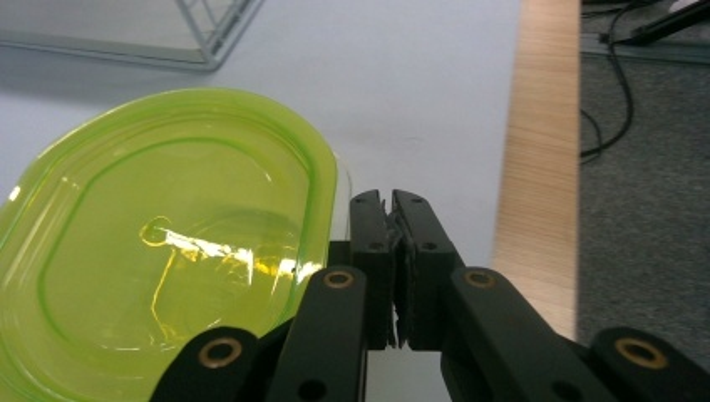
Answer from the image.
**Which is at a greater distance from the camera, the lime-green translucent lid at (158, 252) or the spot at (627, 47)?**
The spot at (627, 47)

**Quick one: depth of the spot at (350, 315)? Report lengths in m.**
0.061 metres

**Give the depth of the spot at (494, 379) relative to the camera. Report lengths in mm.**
53 millimetres

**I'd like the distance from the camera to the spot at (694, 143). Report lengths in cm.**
92.4 centimetres

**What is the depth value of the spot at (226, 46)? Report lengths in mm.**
227 millimetres

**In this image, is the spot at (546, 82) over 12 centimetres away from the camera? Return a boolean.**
True

